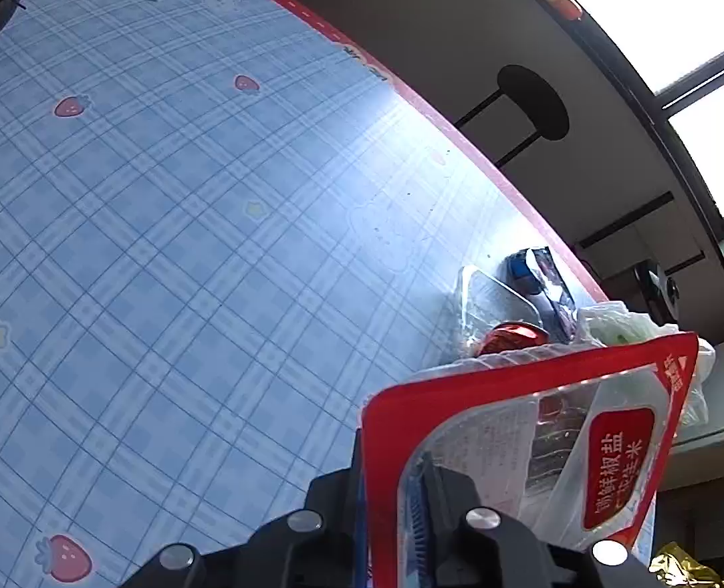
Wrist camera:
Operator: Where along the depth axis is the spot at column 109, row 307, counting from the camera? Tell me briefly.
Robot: Roughly 199 mm.
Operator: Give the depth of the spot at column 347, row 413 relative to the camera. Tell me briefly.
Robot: Looks like 253 mm.
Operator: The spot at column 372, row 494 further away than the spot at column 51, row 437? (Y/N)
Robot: N
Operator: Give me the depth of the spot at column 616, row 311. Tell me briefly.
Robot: Approximately 316 mm.
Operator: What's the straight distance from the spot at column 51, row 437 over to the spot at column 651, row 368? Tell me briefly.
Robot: Roughly 256 mm.
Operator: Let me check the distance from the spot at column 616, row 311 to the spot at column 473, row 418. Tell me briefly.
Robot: Best guess: 294 mm.
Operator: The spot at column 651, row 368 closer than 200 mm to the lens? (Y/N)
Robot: Y
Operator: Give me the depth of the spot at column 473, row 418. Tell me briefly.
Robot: Around 98 mm.
